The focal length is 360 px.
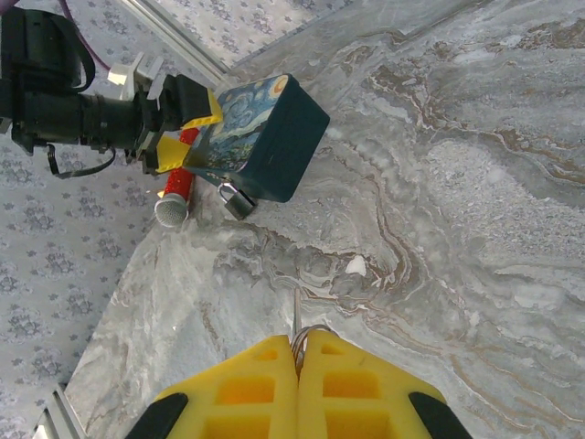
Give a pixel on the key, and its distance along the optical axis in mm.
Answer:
(295, 319), 315 mm

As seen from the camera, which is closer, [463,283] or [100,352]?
[463,283]

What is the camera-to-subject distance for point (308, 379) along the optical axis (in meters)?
0.069

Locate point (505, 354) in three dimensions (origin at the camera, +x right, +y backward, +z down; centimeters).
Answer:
(12.2, -20.4, 7.8)

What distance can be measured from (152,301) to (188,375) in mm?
180

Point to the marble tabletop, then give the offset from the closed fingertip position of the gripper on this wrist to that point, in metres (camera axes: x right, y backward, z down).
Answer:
(475,210), offset (0.130, -0.163, -0.042)

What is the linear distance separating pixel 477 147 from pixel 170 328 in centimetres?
41.0

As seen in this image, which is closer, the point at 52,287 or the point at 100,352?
the point at 100,352

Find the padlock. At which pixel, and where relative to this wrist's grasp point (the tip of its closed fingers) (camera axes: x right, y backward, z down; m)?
(236, 199), offset (-0.073, -0.357, -0.061)

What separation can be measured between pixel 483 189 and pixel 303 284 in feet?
0.569

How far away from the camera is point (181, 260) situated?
1.750 ft

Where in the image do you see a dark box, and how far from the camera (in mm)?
(279, 150), 391 mm

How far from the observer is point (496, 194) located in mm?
251

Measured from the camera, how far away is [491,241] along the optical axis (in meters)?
0.239

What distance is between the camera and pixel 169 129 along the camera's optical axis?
394 mm

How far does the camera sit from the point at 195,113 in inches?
15.62

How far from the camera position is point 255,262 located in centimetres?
40.7

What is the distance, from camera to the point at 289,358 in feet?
0.256

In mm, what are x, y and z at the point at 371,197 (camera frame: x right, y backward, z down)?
(72, -331, -21)

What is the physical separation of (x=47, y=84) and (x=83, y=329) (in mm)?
485

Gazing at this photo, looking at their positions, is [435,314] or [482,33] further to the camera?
[482,33]
